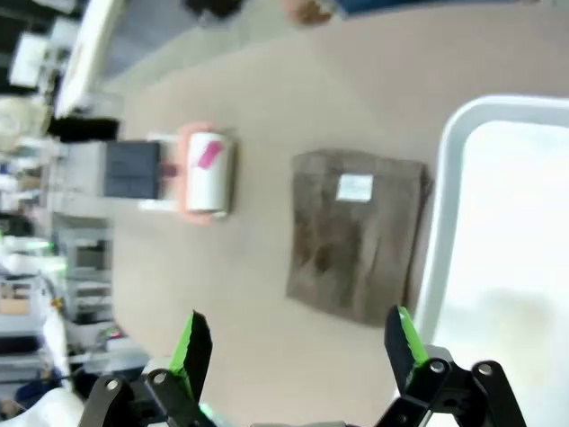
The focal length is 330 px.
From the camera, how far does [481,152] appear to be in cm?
22.2

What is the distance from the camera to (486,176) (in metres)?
0.220

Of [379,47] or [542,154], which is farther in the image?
[379,47]

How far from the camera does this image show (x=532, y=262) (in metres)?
0.190

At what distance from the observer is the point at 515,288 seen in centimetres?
19.9

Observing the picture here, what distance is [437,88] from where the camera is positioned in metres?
0.256

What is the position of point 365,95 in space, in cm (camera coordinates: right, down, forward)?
(8.1, -11.8, 30.7)

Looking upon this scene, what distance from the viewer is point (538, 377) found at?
6.73 inches

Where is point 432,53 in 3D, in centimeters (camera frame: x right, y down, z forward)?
(13.8, -14.9, 25.9)

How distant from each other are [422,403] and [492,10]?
1.071 feet

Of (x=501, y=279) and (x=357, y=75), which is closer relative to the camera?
(x=501, y=279)

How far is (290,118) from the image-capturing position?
1.226 feet

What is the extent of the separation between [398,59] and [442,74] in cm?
4.9

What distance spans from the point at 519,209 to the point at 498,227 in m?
0.022

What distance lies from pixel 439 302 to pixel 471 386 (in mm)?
177

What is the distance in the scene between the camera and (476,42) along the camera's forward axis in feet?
0.763

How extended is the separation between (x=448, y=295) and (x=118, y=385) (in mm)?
241

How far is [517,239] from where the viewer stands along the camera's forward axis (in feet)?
0.657

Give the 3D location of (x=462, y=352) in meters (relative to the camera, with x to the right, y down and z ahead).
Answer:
(0.145, 0.112, 0.223)

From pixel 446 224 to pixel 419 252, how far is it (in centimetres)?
3.7

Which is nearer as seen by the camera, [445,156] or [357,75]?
[445,156]
